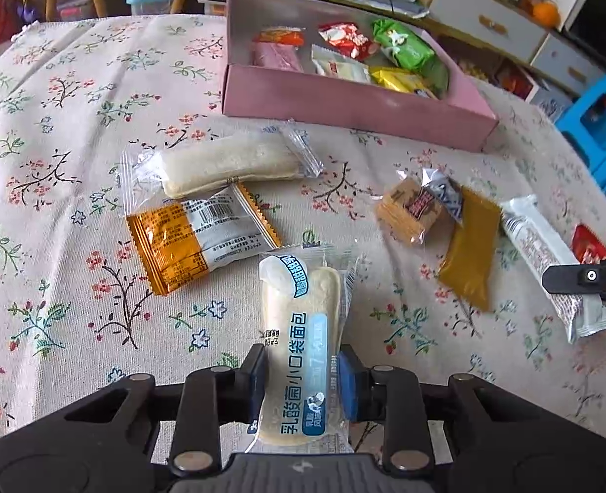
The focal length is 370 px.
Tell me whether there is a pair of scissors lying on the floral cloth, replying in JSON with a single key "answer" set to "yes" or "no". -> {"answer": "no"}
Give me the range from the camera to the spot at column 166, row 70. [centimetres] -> 28.9 cm
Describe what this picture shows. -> A black gripper is at a small packaged bread on a floral cloth, with other wrapped snacks scattered around and a pink box of colourful packets behind them.
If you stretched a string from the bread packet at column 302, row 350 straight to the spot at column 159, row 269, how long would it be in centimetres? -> 8.8 cm
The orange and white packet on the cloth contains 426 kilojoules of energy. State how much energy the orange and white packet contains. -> 426 kilojoules
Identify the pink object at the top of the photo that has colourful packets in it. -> It is an open box holding wrapped snacks.
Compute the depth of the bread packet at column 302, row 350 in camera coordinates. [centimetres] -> 13.9 cm
